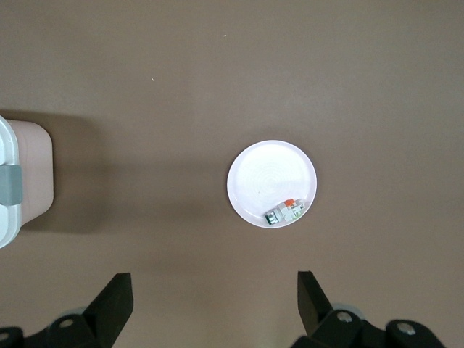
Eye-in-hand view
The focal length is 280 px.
What offset, measured in the gripper's frame, separates the fingertips from the plate located at column 268, row 175?
A) left by 88 mm / up by 10 mm / forward by 427 mm B) right by 88 mm / up by 10 mm / forward by 427 mm
B
